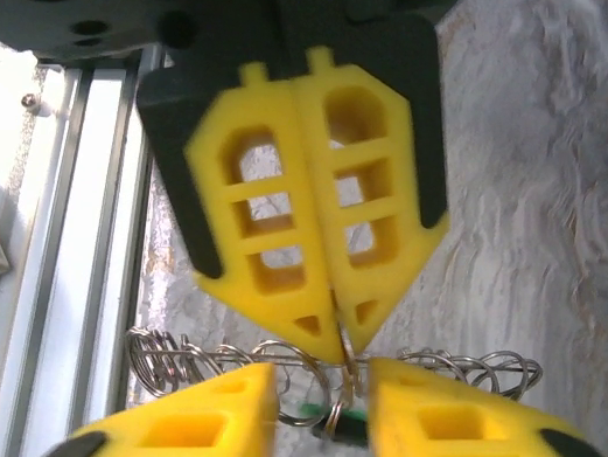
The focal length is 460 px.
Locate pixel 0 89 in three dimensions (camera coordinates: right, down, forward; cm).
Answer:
(-20.1, -9.2, 30.2)

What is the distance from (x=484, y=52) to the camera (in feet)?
1.030

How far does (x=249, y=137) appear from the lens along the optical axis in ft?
0.268

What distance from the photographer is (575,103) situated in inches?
11.84

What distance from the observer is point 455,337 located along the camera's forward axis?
25.4 centimetres

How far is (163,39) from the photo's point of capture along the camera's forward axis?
77mm

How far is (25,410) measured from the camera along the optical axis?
0.243 meters

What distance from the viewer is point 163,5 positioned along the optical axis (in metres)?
0.079

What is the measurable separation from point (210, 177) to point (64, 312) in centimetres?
22.1

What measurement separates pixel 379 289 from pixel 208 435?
1.61 inches

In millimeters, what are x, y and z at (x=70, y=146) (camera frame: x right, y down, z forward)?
(-148, -52, 291)

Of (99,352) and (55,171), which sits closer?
(99,352)

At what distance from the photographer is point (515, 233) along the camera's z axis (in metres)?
0.272

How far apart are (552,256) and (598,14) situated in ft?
0.651

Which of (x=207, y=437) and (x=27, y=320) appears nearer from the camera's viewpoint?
(x=207, y=437)

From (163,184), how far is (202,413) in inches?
1.51

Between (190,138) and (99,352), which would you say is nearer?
(190,138)
